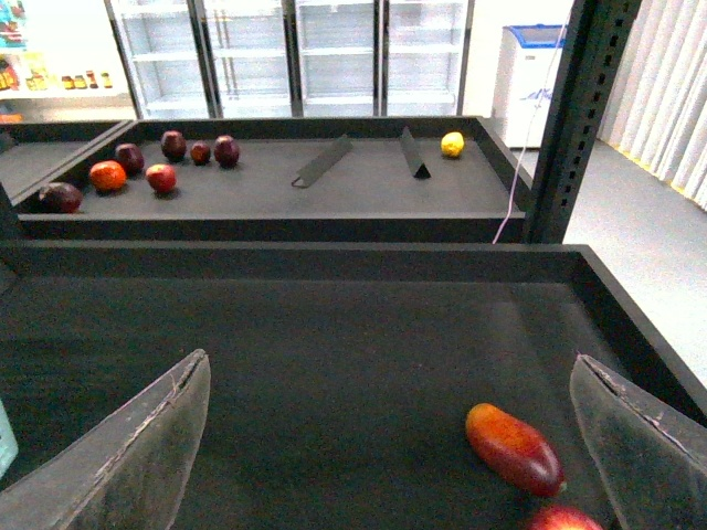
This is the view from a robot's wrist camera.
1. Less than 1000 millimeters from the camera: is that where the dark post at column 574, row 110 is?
yes
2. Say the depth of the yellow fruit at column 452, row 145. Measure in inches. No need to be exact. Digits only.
53
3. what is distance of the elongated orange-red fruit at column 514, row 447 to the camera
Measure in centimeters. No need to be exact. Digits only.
48
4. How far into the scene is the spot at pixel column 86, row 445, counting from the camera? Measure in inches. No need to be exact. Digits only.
3
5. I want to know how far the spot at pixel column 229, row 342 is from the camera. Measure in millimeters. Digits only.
705
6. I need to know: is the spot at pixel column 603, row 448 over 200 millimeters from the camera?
no
